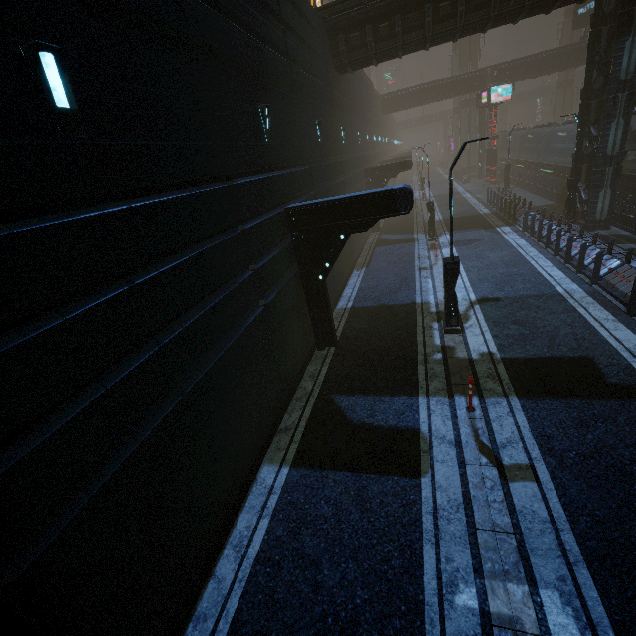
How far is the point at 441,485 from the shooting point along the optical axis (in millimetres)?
6059

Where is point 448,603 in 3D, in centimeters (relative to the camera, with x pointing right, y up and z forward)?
(185, -405, 450)

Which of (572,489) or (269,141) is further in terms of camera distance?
(269,141)

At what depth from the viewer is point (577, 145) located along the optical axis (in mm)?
17312

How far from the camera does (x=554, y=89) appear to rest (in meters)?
76.4

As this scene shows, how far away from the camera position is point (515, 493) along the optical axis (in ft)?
18.7

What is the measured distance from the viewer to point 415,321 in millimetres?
11852

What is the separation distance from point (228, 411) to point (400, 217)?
92.0ft

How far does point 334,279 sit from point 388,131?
1908 inches

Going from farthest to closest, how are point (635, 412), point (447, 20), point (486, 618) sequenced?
point (447, 20) > point (635, 412) > point (486, 618)

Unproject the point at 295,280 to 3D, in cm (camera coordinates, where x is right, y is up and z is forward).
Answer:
(-69, 115, 984)

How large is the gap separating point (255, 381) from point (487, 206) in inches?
1081

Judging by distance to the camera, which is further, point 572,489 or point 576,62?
point 576,62

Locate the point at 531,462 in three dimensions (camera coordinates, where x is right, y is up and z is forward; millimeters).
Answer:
(4100, -2781, 6117)

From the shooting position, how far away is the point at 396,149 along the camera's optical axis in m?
74.2

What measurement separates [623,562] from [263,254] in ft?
28.4

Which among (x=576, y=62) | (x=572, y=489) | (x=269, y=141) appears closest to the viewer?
(x=572, y=489)

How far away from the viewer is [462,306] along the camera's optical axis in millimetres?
12203

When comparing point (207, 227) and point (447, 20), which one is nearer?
point (207, 227)

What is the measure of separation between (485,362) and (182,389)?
26.1 feet

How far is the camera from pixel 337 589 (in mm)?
4902

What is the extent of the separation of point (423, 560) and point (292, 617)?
2.15 meters

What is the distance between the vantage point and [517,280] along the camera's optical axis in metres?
13.2
